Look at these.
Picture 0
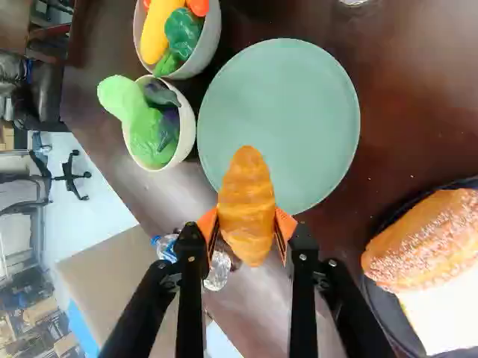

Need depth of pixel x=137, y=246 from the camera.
Looks like 67.4 centimeters.

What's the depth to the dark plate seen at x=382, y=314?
Somewhere near 23.5 centimeters.

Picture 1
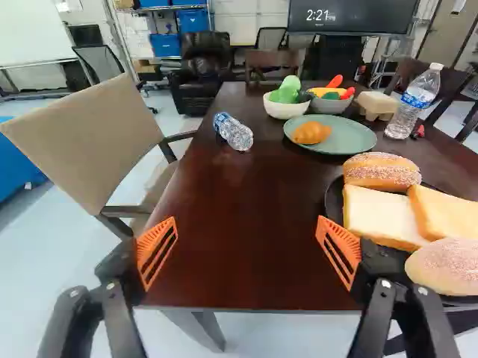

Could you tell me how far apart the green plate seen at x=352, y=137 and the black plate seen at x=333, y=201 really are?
approx 29.5 centimeters

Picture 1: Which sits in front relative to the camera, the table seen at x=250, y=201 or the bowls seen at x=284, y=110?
Looks like the table.

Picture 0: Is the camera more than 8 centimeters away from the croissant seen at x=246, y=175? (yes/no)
Yes

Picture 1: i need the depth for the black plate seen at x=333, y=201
The black plate seen at x=333, y=201 sits about 32.0 centimeters away.

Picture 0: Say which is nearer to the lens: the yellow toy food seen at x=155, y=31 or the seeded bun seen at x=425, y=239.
Going with the seeded bun.

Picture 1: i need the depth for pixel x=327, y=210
Its depth is about 29.4 centimeters.

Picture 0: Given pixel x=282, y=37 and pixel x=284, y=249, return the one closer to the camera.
Pixel x=284, y=249 is closer to the camera.

